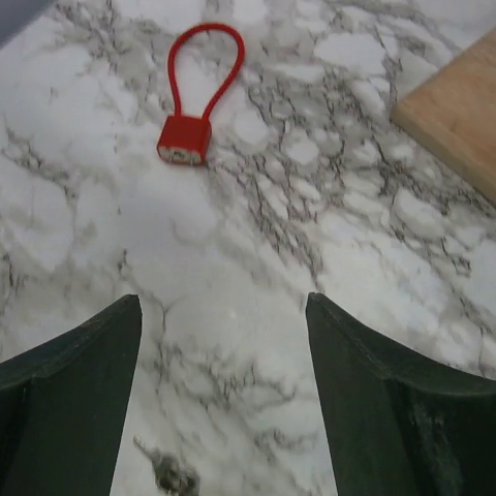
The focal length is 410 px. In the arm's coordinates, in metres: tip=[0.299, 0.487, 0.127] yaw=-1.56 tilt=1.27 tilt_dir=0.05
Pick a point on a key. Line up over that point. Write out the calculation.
Key: pixel (176, 479)
Going straight down, the gripper lands at: (254, 350)
Gap right in the image ~ -0.048 m
Gap up in the image ~ -0.070 m
Image right, in the arm's axes = (cos(yaw), sin(yaw)) = (cos(-1.56), sin(-1.56)) = (0.011, -1.000)
Image up, in the arm's axes = (-sin(yaw), cos(yaw)) = (1.000, 0.011)
Move = gap right * image right + gap up * image up = -0.048 * (0.011, -1.000) + (-0.070) * (1.000, 0.011) = (-0.071, 0.047) m
New position = tip + move = (0.299, 0.487) + (-0.071, 0.047) = (0.228, 0.534) m
Distance to move = sqrt((-0.071)**2 + 0.047**2) = 0.085 m
Lined up to begin with (within 0.02 m)? 0.085 >= 0.02, so no
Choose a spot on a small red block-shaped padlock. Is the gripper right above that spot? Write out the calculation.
Small red block-shaped padlock: pixel (182, 145)
Going straight down, the gripper lands at: (254, 350)
Gap right in the image ~ -0.044 m
Gap up in the image ~ 0.139 m
Image right, in the arm's axes = (cos(yaw), sin(yaw)) = (cos(-1.56), sin(-1.56)) = (0.011, -1.000)
Image up, in the arm's axes = (-sin(yaw), cos(yaw)) = (1.000, 0.011)
Move = gap right * image right + gap up * image up = -0.044 * (0.011, -1.000) + 0.139 * (1.000, 0.011) = (0.139, 0.046) m
New position = tip + move = (0.299, 0.487) + (0.139, 0.046) = (0.438, 0.533) m
Distance to move = sqrt(0.139**2 + 0.046**2) = 0.146 m
Lined up (within 0.02 m)? 0.146 >= 0.02, so no
